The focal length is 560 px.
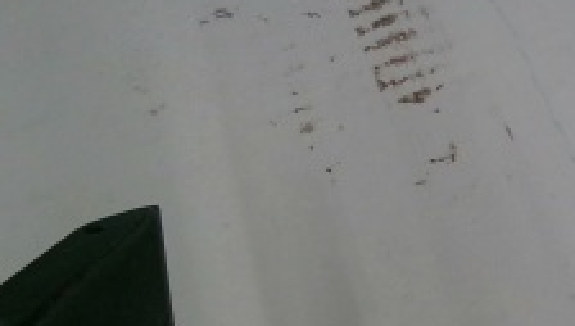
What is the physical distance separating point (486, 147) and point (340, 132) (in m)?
0.069

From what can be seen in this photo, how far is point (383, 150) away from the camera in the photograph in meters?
0.254

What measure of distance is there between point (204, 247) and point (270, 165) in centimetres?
4.6

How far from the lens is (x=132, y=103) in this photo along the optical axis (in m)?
0.269

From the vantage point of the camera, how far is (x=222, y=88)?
0.887 ft

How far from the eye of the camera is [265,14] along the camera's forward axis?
286 millimetres

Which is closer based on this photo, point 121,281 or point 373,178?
point 121,281

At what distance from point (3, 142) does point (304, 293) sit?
0.479ft

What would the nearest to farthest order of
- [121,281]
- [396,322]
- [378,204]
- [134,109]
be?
[121,281]
[396,322]
[378,204]
[134,109]

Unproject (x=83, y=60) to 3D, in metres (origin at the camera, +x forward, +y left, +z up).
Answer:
(0.279, 0.092, 0.047)

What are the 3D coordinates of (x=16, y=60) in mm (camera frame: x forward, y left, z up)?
(280, 121, 46)

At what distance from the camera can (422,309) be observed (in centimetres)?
22.5

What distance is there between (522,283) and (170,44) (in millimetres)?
196

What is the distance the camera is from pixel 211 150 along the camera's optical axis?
25.8 cm

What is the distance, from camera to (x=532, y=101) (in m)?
0.261

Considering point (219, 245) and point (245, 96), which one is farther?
point (245, 96)

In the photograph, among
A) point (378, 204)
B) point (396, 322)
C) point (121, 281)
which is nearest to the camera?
point (121, 281)

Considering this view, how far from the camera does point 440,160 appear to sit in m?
0.251

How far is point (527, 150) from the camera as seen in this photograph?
0.251m

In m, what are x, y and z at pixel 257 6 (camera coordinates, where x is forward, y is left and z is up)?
(0.288, 0.013, 0.077)

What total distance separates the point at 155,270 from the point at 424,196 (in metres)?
0.173

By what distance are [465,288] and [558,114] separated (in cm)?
10.1

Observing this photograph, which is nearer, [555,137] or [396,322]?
[396,322]
